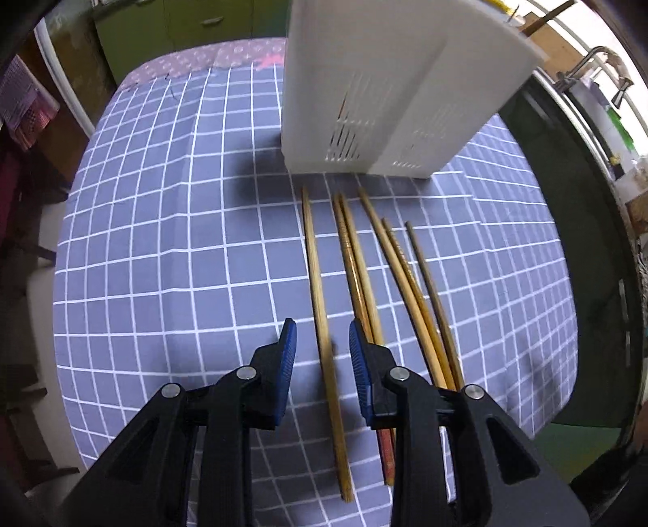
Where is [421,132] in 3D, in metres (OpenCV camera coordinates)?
(0.067, -0.089, 0.141)

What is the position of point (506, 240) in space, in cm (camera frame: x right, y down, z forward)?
(19.3, -2.6, 20.7)

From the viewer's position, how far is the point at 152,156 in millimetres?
169

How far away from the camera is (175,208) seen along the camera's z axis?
0.527 feet

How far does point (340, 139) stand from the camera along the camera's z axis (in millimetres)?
148

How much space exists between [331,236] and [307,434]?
0.14 metres

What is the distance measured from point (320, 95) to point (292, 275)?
111mm

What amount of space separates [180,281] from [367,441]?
168 mm

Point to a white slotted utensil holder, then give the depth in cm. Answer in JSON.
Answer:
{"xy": [384, 92], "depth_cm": 10.7}

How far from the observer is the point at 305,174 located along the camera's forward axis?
18.5cm

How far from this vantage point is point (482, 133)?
25.5cm

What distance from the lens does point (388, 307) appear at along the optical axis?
16.7 centimetres

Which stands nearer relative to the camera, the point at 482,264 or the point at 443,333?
the point at 443,333

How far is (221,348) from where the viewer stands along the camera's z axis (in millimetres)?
142

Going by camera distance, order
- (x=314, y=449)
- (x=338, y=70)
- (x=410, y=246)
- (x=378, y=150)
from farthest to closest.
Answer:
(x=410, y=246), (x=378, y=150), (x=314, y=449), (x=338, y=70)

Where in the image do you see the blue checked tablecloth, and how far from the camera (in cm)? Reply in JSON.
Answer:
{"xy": [182, 243], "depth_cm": 15.5}

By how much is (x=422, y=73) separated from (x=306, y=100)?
0.209 feet

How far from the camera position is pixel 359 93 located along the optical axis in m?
0.11

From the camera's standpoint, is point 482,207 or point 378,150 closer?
point 378,150
